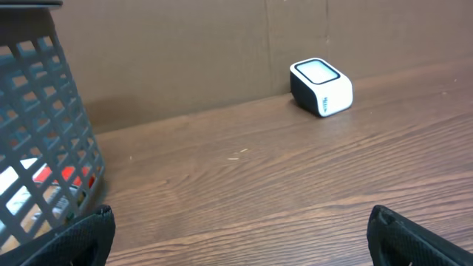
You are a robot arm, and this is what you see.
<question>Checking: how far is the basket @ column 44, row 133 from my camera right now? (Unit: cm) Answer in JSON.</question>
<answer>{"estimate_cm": 26}</answer>
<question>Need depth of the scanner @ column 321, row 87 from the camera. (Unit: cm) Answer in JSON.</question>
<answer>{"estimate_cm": 48}</answer>
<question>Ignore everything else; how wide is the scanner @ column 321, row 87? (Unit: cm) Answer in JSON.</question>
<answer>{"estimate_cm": 12}</answer>
